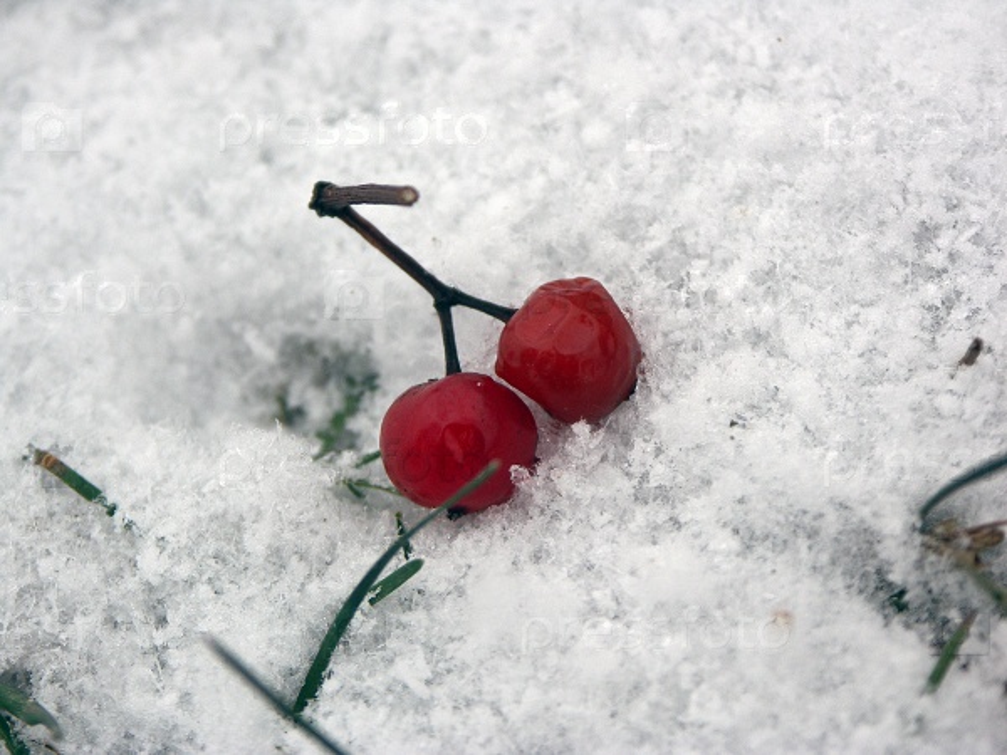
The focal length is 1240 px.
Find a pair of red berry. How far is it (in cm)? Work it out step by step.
Location: (477, 405)
Endpoints: (313, 200), (594, 421)
Apparent span = sqrt((594 - 313)**2 + (421 - 200)**2) = 357 px
True span ~ 2.2 cm
Depth = focal length * true span / apparent span = 1240 * 2.2 / 357 = 7.6 cm
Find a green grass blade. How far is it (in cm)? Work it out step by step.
Location: (365, 589)
Endpoints: (294, 710), (492, 462)
Apparent span = sqrt((492 - 294)**2 + (710 - 462)**2) = 317 px
True span ~ 1.9 cm
Depth = focal length * true span / apparent span = 1240 * 1.9 / 317 = 7.4 cm
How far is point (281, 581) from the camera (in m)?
0.081
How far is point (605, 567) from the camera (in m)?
0.077
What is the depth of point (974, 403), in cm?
7.8
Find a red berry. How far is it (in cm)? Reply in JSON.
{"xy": [457, 440], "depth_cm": 7.7}
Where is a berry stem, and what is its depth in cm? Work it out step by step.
Location: (370, 232)
Endpoints: (326, 182), (500, 321)
Apparent span = sqrt((500 - 326)**2 + (321 - 182)**2) = 223 px
True span ~ 1.4 cm
Depth = focal length * true span / apparent span = 1240 * 1.4 / 223 = 7.8 cm
